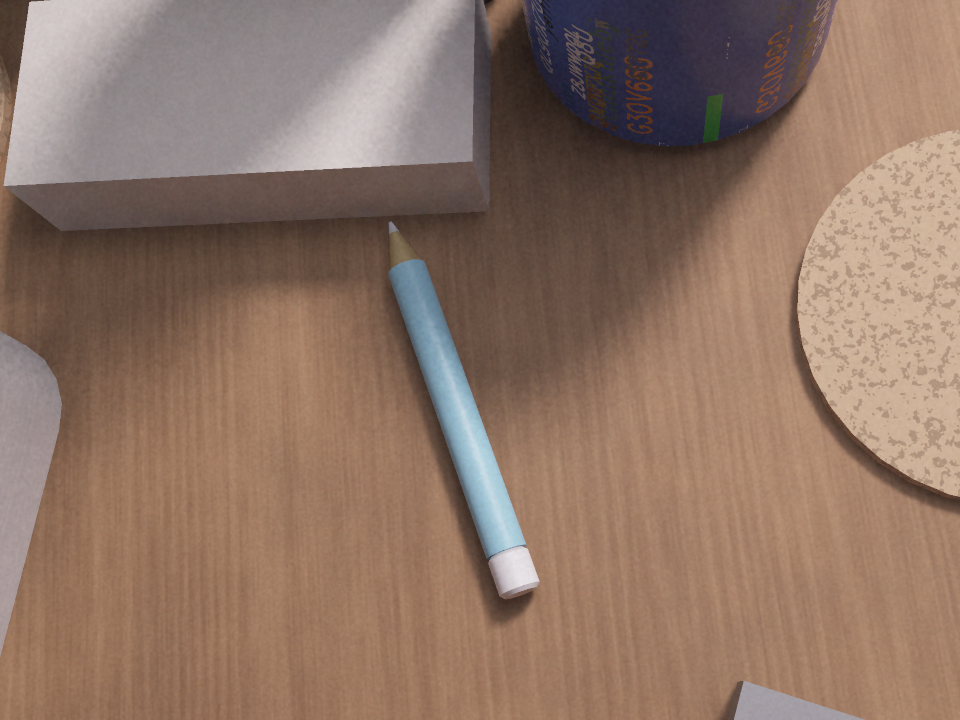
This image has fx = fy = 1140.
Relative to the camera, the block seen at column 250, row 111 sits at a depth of 28.4 cm.
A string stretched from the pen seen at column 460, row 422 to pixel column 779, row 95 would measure 11.3 cm.
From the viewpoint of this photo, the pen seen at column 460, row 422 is 27.5 cm away.
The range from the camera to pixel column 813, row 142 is 29.2 cm.
